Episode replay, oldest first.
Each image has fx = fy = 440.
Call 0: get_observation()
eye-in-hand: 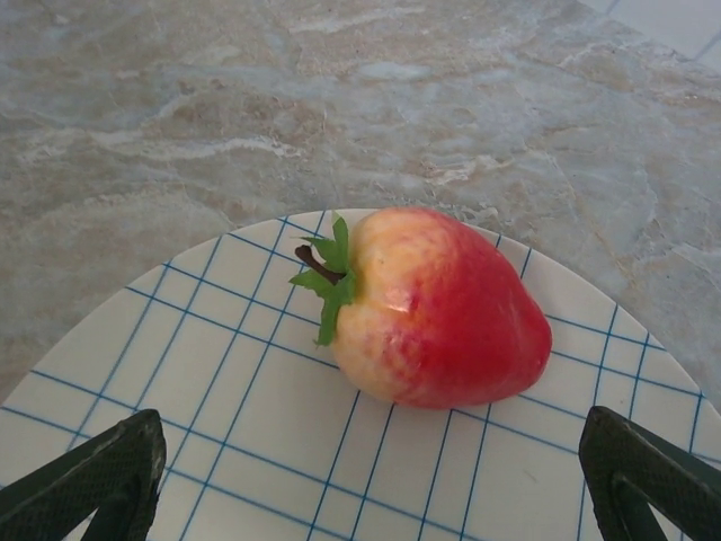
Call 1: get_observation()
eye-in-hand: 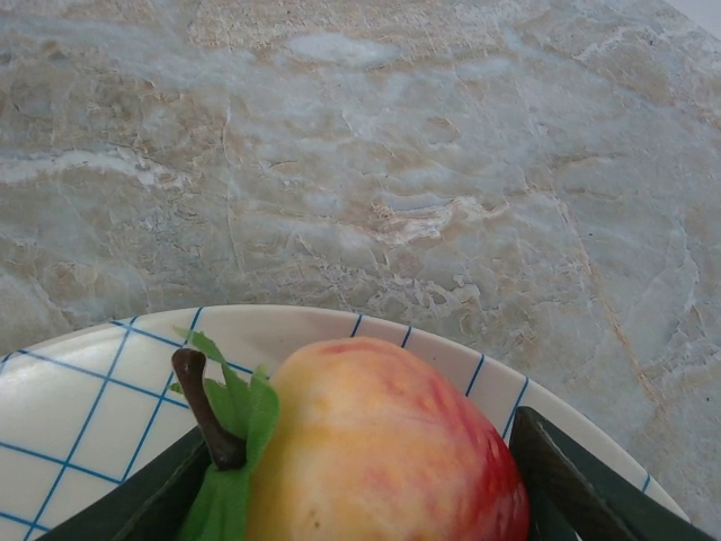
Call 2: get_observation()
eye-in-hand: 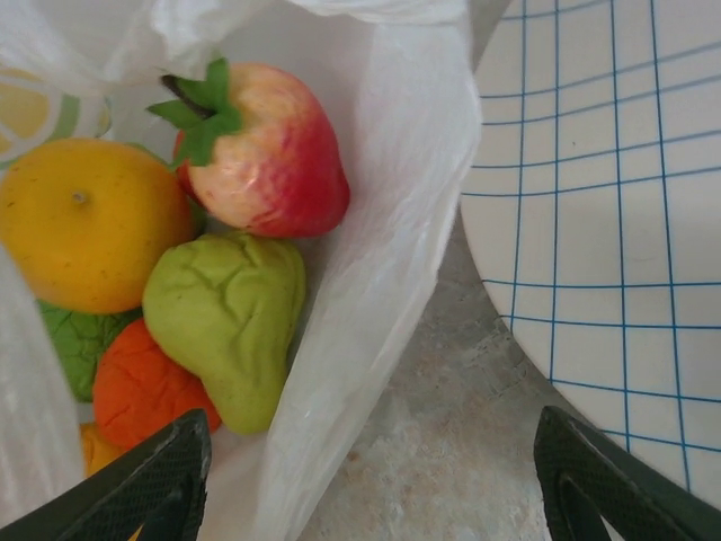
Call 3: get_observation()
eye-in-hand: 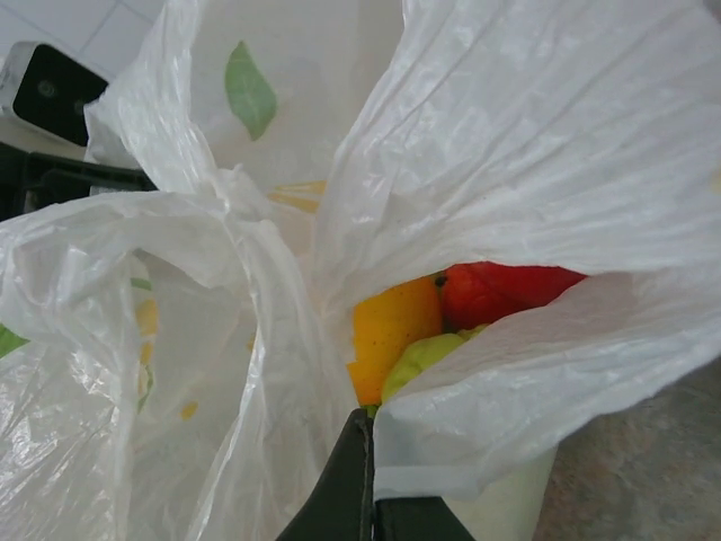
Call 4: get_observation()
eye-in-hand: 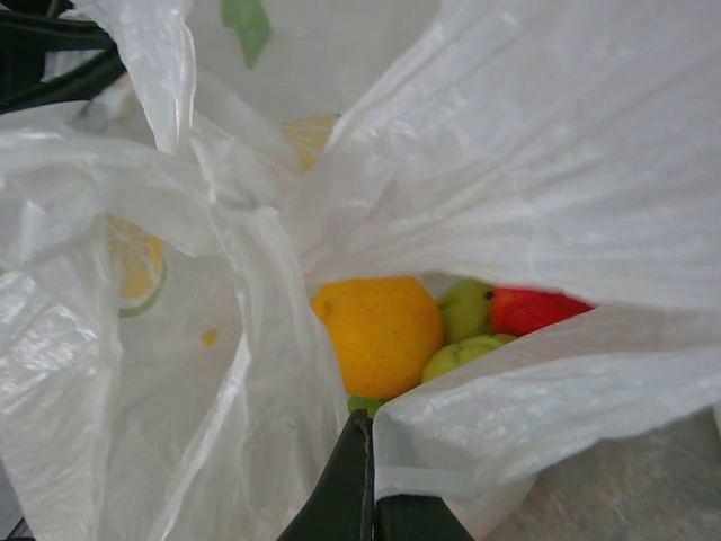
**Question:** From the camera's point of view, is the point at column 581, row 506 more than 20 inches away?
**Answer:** no

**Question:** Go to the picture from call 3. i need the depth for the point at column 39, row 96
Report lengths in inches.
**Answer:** Estimated at 9 inches.

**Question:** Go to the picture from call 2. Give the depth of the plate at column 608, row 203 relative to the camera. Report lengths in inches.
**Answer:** Its depth is about 6 inches.

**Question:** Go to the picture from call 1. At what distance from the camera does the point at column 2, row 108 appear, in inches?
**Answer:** Approximately 5 inches.

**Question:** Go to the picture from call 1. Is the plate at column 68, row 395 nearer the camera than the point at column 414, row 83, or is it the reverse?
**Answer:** The plate at column 68, row 395 is closer to the camera.

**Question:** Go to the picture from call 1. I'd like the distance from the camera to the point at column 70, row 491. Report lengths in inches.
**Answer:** Somewhere near 4 inches.

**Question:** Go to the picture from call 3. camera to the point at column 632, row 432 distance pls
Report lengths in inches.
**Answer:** 8 inches, roughly.

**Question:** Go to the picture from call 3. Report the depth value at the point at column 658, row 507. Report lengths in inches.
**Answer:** Roughly 7 inches from the viewpoint.

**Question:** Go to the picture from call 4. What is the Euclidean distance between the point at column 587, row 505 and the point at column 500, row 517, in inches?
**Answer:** Around 2 inches, point to point.

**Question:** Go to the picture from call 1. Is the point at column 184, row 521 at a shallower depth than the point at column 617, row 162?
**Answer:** yes

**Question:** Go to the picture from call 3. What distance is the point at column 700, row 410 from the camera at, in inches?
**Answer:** The point at column 700, row 410 sits about 7 inches away.

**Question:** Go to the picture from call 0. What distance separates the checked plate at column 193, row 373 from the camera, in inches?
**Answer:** Looks like 6 inches.

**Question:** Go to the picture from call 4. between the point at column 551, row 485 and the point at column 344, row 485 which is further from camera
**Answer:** The point at column 551, row 485.

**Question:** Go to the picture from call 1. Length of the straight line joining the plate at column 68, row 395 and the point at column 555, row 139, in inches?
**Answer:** They're about 6 inches apart.

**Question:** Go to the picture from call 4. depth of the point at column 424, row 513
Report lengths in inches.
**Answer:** I'd say 2 inches.

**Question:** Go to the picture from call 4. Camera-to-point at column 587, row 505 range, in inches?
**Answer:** That's 9 inches.

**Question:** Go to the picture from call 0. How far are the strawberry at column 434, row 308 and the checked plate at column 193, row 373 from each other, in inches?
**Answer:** About 3 inches apart.

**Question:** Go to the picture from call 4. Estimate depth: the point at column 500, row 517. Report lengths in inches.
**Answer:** Somewhere near 10 inches.

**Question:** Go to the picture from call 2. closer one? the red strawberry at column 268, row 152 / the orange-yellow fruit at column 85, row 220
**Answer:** The red strawberry is closest.

